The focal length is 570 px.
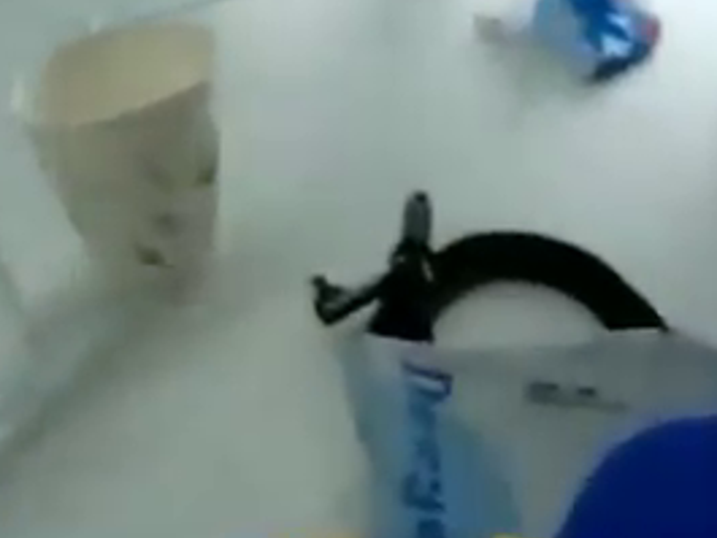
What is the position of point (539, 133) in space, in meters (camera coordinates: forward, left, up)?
(0.284, -0.093, 0.072)

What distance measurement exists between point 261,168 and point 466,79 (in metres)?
0.14

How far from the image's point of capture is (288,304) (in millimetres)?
201

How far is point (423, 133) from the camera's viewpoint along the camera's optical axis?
0.28m

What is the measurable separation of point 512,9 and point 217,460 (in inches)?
15.46

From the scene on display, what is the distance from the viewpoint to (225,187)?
24.5 centimetres

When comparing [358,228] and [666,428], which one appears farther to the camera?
[358,228]

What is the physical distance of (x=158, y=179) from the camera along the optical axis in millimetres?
169

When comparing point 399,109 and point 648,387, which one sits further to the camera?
point 399,109

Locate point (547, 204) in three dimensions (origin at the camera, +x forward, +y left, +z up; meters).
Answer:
(0.244, -0.083, 0.030)

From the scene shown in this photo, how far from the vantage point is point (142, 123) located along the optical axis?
0.15 m

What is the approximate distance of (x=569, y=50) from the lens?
34.4 cm

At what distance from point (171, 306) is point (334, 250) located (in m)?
0.07

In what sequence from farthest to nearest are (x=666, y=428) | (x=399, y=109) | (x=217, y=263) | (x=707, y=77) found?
1. (x=707, y=77)
2. (x=399, y=109)
3. (x=217, y=263)
4. (x=666, y=428)

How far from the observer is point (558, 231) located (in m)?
0.23

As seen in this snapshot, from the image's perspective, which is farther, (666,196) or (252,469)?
(666,196)

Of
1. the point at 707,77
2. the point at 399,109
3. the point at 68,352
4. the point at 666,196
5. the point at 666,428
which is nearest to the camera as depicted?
the point at 666,428

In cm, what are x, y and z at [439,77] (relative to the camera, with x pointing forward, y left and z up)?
(32.1, -4.6, 11.3)

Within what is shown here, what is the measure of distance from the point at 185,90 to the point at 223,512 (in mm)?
118

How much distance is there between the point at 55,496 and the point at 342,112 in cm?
22.1

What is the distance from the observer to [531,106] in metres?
0.30

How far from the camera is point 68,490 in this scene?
149mm
